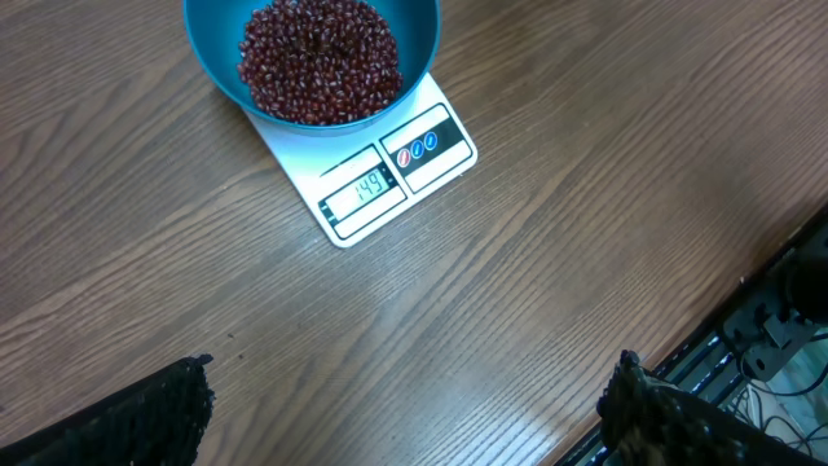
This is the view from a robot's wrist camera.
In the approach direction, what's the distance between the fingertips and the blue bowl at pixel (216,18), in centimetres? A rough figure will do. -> Close to 26 centimetres.
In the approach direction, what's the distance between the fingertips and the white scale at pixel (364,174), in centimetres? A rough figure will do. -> Close to 27 centimetres.
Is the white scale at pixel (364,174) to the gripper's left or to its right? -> Left, judging by the image.
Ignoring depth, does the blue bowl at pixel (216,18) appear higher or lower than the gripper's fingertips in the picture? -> The blue bowl at pixel (216,18) is higher in the picture.
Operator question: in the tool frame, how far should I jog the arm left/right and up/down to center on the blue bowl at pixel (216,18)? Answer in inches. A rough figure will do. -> The sideways and vertical offset from the gripper's axis to the blue bowl at pixel (216,18) is 6 inches to the left and 3 inches up.
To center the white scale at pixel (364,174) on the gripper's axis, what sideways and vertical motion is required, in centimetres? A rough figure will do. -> Move 4 centimetres to the left and 4 centimetres down.
